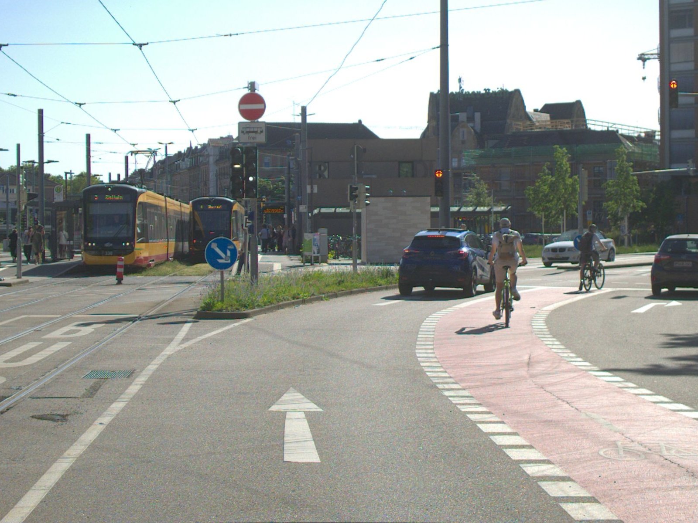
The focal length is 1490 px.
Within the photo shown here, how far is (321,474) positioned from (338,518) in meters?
1.44

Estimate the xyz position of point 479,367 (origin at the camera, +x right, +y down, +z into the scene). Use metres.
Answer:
(1.55, 1.25, 17.81)

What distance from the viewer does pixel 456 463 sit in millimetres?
9993

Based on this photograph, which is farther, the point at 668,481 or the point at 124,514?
the point at 668,481

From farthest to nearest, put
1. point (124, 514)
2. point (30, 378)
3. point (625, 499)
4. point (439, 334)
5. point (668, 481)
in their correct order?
point (439, 334) > point (30, 378) > point (668, 481) > point (625, 499) > point (124, 514)

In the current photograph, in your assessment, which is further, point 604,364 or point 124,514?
point 604,364

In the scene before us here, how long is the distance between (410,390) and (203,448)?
4.53 m

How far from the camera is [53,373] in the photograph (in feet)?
53.4

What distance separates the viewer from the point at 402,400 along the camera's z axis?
13827 millimetres

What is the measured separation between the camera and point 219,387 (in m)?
14.9

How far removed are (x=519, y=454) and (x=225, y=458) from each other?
6.82 ft

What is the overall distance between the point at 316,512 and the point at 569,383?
26.6ft

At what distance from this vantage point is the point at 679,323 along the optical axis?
2686 centimetres

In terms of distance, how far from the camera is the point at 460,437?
11.4 meters

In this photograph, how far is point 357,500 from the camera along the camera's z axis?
868 centimetres

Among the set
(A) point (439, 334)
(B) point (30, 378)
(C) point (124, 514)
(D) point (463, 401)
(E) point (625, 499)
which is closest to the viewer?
(C) point (124, 514)

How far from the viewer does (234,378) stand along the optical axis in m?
15.9

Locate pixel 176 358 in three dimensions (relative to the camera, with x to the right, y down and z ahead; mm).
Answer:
(-2107, 1175, 18268)

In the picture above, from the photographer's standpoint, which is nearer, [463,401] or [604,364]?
[463,401]

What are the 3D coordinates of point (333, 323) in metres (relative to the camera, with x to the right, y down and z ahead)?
(-0.27, 1.05, 25.62)

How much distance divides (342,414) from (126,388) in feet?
9.47

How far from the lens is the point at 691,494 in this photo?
9088 millimetres

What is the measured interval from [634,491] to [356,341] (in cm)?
1279
